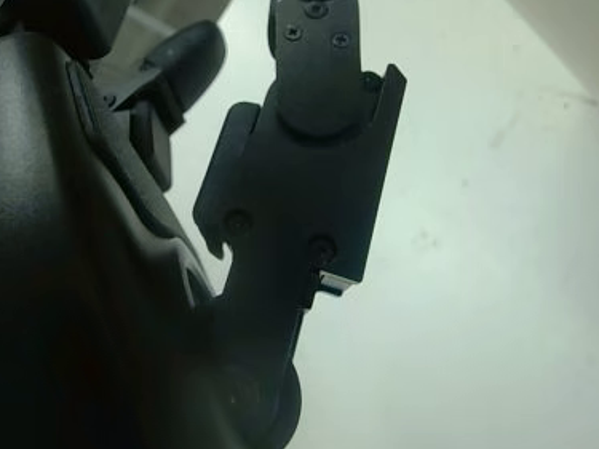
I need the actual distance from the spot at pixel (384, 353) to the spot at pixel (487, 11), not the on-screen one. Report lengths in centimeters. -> 21.8 centimeters
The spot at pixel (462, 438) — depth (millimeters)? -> 272 millimeters
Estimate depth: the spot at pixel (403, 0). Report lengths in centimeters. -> 34.6 centimeters
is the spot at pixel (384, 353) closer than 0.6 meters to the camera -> yes
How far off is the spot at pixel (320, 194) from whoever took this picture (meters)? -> 0.080 meters
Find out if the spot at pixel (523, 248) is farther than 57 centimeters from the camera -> no
